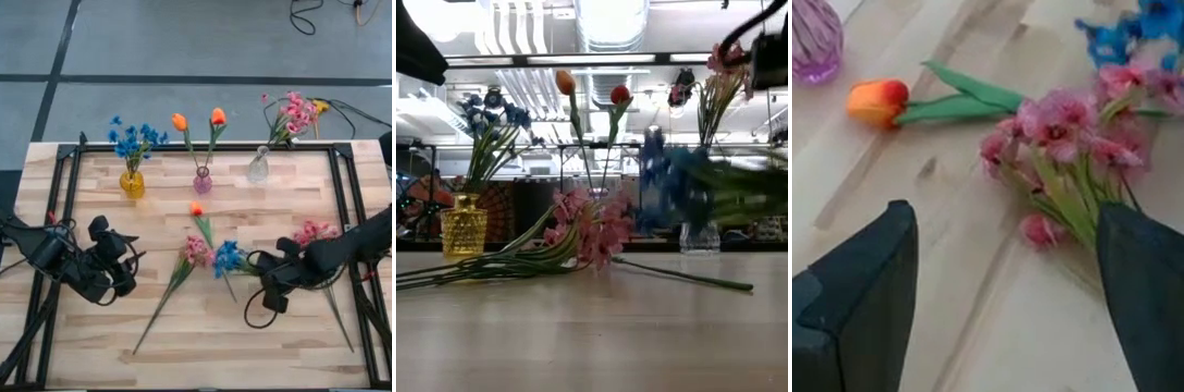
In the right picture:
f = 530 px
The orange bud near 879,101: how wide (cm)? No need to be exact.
approx. 4 centimetres
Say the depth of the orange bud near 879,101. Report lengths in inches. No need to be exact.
approx. 14 inches
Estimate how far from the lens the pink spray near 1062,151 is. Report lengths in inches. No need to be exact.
approx. 11 inches
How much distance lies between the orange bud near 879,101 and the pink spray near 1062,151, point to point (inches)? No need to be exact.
approx. 6 inches
